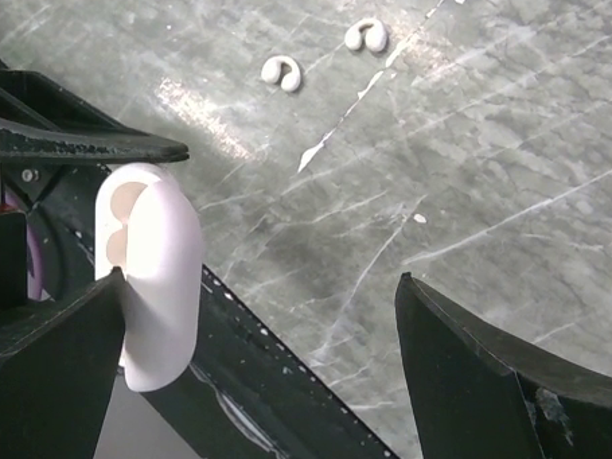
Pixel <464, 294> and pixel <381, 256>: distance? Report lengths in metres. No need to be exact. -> 0.06 m.
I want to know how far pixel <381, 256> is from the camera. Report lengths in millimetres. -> 367 mm.
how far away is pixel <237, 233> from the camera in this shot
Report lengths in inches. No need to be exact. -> 15 in.
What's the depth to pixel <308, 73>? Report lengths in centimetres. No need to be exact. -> 37 cm.
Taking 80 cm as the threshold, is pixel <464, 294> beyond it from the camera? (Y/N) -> N.
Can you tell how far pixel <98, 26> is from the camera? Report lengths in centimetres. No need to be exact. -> 41 cm.
